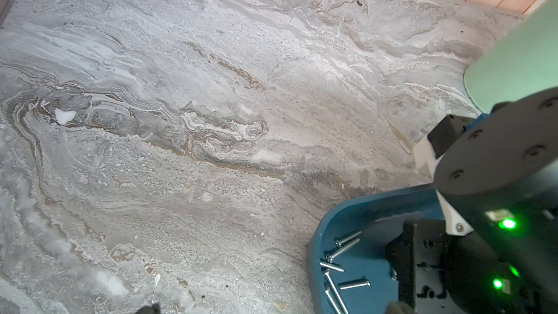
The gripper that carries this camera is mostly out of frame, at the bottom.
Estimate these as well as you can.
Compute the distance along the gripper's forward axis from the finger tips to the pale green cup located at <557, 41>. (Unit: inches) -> 9.7 inches.
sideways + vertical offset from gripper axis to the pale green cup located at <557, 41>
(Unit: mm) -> Right by 318 millimeters; up by 84 millimeters.
